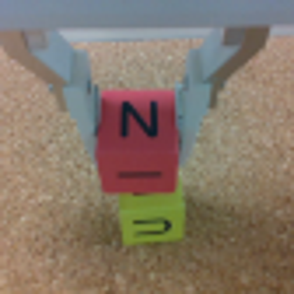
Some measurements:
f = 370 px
Planning a pinch grasp on the pink block: how wide is it in meters? Roughly is fine. Answer in JSON. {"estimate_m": 0.03}
